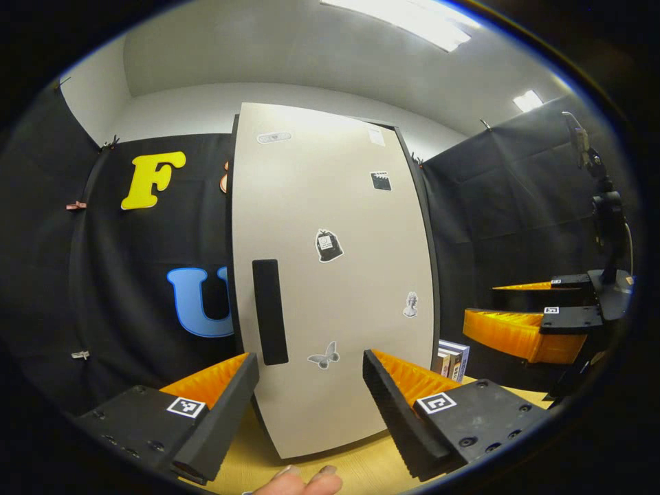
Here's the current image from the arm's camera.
pixel column 453, row 203 depth from viewpoint = 118 cm
depth gap pixel column 212, row 343 vs pixel column 446, row 361 = 10 cm
deeper of pixel column 158, row 258 and pixel column 454, row 194 = Pixel column 454, row 194
range to pixel column 183, row 352 = 61 cm
pixel column 126, row 322 distance from viewpoint = 53 cm
